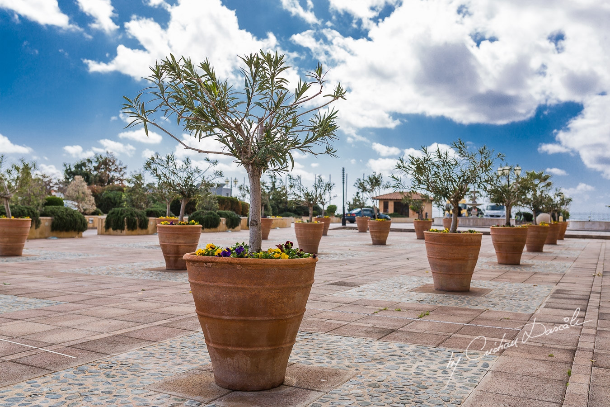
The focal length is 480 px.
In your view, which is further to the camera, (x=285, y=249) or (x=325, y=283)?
(x=325, y=283)

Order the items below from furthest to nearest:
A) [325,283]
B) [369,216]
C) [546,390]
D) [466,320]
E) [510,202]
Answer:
[369,216]
[510,202]
[325,283]
[466,320]
[546,390]

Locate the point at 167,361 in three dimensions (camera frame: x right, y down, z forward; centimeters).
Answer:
(-112, 128, 394)

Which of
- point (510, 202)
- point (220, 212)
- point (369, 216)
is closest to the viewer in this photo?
point (510, 202)

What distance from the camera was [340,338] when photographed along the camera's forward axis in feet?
15.6

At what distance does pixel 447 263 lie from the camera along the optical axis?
7477mm

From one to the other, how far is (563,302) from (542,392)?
3884 millimetres

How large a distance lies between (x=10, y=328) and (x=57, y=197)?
27764 mm

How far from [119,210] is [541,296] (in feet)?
65.0

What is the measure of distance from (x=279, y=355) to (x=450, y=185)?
5791 mm

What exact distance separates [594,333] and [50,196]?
30538 mm

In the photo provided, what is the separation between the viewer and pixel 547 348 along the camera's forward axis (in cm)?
443

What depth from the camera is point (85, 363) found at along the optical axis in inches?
151

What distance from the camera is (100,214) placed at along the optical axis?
35.3 m

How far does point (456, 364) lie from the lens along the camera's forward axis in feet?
12.8

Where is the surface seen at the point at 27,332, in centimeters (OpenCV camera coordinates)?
(-275, 127, 479)

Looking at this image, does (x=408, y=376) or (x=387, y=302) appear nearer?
(x=408, y=376)

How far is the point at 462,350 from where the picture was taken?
4.30 meters

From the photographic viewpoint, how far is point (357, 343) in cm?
455

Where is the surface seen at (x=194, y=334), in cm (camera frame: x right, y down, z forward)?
(-109, 130, 479)

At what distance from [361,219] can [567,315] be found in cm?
2264

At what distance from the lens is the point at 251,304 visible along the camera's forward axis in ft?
10.3
